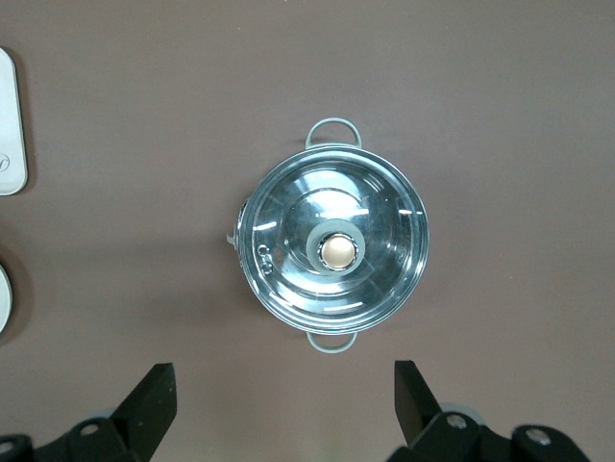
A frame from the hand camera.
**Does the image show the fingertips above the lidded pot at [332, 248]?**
no

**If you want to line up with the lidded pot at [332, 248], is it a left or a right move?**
right

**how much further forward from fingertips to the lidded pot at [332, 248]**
25.8 centimeters

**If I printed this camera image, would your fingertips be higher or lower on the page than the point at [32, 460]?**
higher

